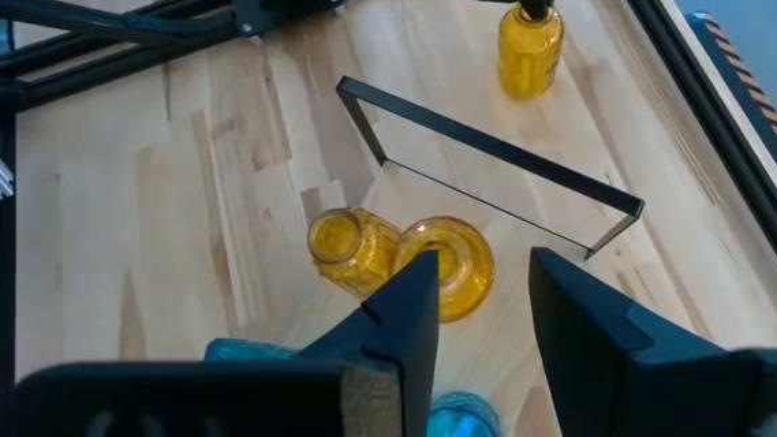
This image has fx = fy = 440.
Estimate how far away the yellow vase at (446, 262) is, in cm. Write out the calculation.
Actual size: about 6.8 cm
Edges: (411, 226), (483, 300)
Size in the image = sqrt((483 - 411)^2 + (300 - 226)^2) = 103 px
Distance from the camera = focal length * actual size / size in the image = 440 * 6.8 / 103 = 29.0 cm
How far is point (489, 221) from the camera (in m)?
0.388
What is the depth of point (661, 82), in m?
0.459
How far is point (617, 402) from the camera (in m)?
0.062
